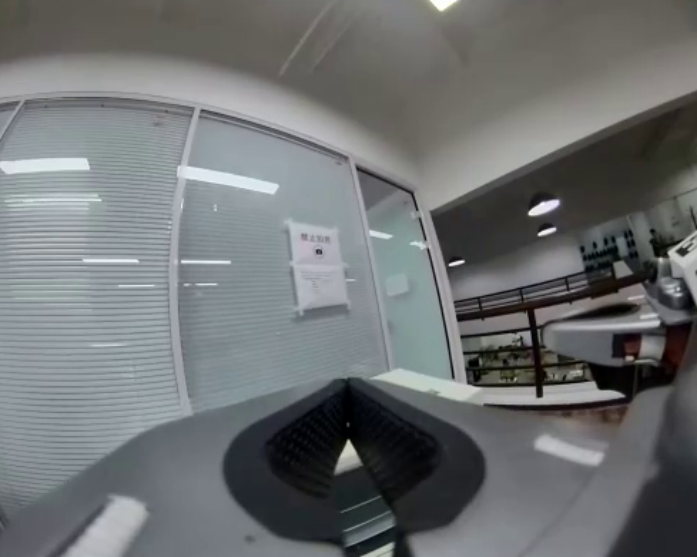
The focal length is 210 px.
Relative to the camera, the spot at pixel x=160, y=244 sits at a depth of 65 centimetres.
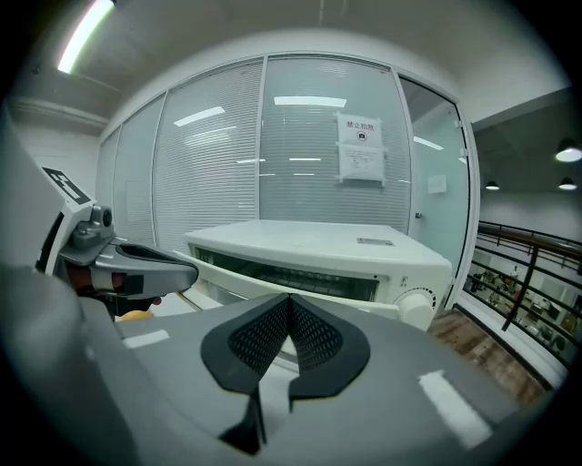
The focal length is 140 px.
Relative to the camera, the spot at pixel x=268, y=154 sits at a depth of 81 centimetres.
